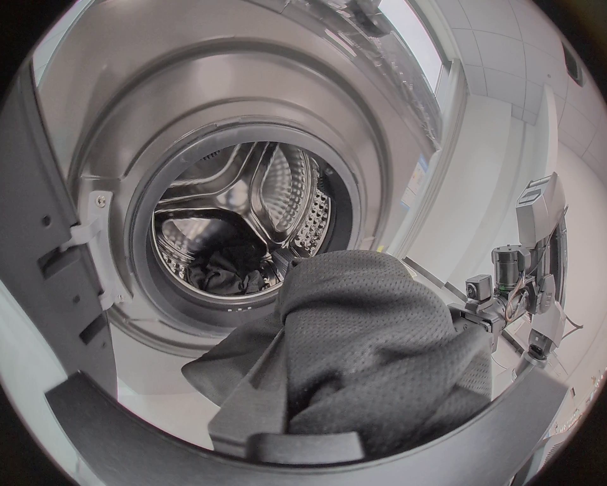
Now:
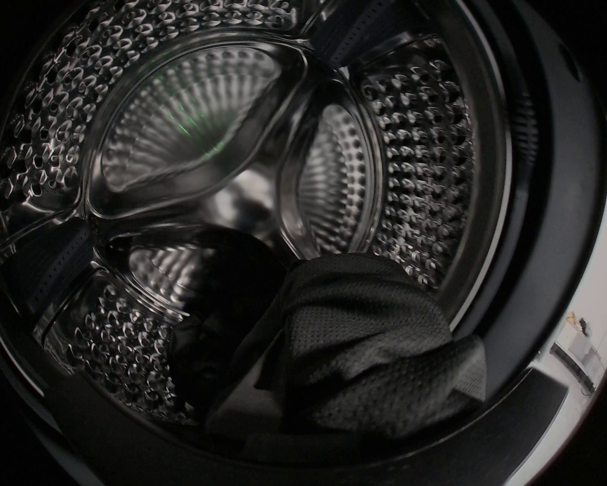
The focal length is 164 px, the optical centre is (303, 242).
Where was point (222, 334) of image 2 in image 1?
[219, 263]
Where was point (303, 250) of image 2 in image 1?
[264, 221]
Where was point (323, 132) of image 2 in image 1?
[276, 157]
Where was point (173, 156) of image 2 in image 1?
[196, 172]
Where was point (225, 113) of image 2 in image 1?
[224, 151]
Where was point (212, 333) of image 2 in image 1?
[214, 263]
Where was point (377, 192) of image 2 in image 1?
[310, 189]
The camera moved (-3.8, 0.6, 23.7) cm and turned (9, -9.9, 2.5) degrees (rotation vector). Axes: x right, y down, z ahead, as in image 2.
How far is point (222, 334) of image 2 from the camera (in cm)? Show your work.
Same point in image 1: (219, 263)
Lens distortion: too large to triangulate
Depth by eye: about 18.9 cm
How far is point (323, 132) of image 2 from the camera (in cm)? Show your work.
Same point in image 1: (276, 157)
Lens distortion: too large to triangulate
Depth by eye: about 22.6 cm
